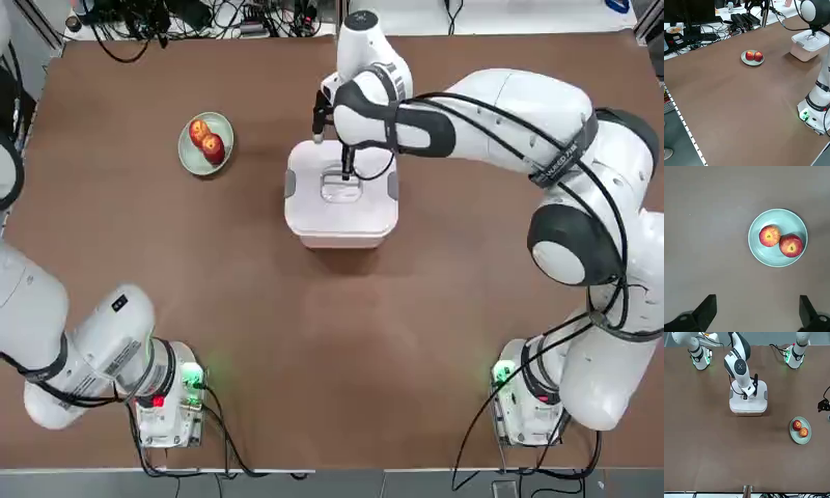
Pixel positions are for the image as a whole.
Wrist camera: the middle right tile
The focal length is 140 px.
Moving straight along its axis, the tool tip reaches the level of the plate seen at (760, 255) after 355 millimetres.
